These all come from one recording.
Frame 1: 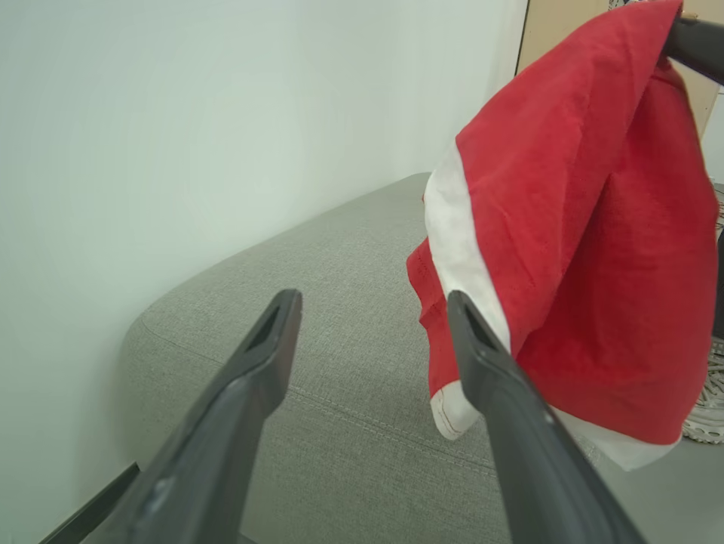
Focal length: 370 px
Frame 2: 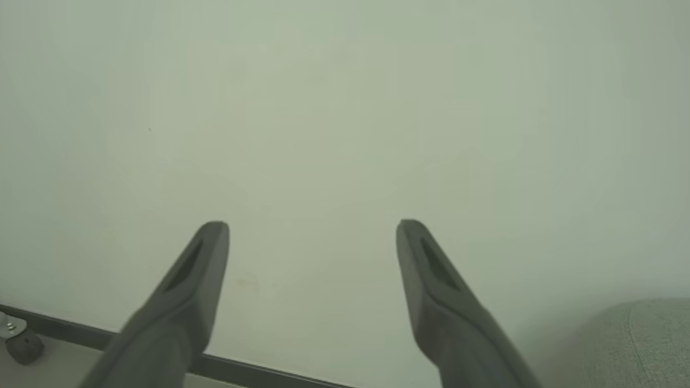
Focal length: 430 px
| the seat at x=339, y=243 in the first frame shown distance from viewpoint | 57.1 cm |
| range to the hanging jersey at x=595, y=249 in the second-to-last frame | 16.0 cm |
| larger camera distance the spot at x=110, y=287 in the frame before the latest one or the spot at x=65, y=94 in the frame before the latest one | the spot at x=110, y=287 in the frame before the latest one |
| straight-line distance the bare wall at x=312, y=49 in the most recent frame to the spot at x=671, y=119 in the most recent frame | 33.3 cm |
